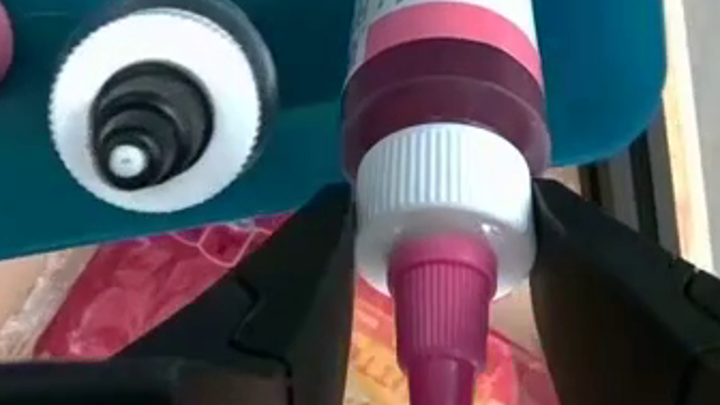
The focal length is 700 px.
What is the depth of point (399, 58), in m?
0.110
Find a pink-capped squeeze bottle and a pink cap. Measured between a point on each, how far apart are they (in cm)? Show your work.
Pink-capped squeeze bottle: at (446, 131), depth ≈ 10.0 cm
Pink cap: at (442, 266), depth ≈ 9.0 cm
Offset in the image plane ≈ 1.7 cm
Depth offset = 10.0 - 9.0 = 1.0 cm
Distance = √(offset in the image plane² + depth offset²) = √(1.7² + 1.0²) = 2.0 cm
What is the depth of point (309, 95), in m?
0.193
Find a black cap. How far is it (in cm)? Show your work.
Location: (151, 108)
Edge pixels: (151, 63), (151, 185)
Size in pixels = 185 - 63 = 122 px
Physical size ≈ 1.7 cm
Depth = focal length × physical size / size in pixels = 700 × 1.7 / 122 = 9.8 cm
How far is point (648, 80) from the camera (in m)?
0.147
